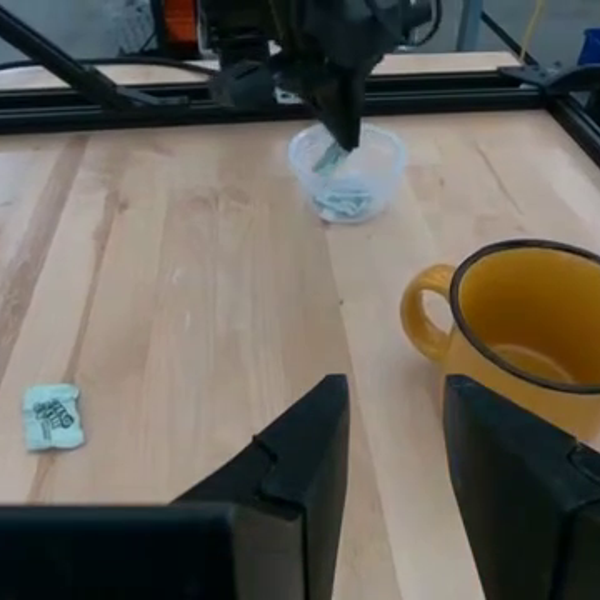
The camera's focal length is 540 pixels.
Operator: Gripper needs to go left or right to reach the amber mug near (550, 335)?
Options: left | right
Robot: right
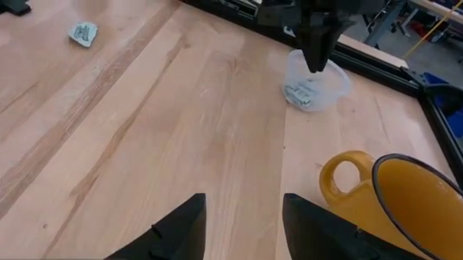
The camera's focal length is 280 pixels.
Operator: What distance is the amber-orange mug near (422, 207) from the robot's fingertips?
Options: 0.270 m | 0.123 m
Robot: 0.270 m
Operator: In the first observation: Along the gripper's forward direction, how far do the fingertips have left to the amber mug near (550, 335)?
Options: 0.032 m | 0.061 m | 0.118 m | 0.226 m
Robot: 0.226 m
